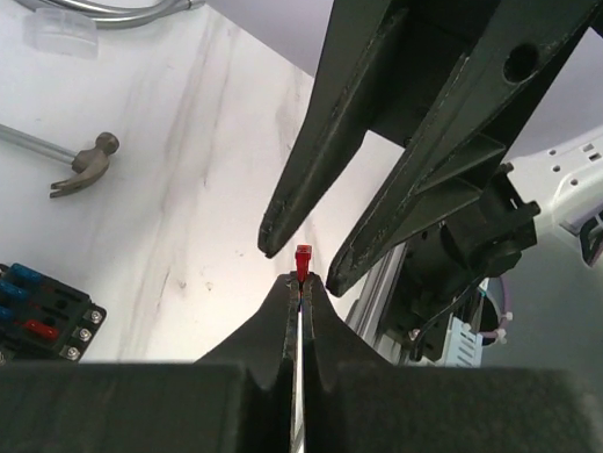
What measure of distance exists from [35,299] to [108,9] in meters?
0.374

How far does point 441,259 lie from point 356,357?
1.326 ft

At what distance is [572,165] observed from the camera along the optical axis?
385 mm

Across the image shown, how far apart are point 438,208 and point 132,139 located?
36.8 centimetres

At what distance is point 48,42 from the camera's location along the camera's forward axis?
0.459m

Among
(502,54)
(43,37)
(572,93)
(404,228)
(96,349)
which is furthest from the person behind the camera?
(572,93)

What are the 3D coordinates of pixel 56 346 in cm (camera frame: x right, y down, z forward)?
(-16.1, 7.9, 29.5)

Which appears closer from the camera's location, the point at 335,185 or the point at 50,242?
the point at 50,242

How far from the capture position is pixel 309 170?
136mm

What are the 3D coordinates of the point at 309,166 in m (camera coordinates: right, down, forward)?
(0.002, -0.018, 0.135)

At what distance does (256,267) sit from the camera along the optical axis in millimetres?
426

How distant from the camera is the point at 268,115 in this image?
57.1 centimetres

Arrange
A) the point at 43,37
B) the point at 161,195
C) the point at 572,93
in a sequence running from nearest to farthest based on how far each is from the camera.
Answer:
the point at 161,195, the point at 43,37, the point at 572,93

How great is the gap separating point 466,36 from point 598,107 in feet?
2.045

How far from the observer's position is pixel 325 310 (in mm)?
109

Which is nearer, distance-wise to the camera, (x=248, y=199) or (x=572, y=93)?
(x=248, y=199)

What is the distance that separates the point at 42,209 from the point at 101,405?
38.8cm

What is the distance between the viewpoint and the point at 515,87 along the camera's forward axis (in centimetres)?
11.7

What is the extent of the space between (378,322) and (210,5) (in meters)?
0.521

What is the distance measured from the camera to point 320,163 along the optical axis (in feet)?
0.454

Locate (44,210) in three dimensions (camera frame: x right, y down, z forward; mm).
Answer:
(-209, -13, 365)

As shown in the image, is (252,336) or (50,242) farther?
(50,242)

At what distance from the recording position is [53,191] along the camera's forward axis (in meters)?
0.379
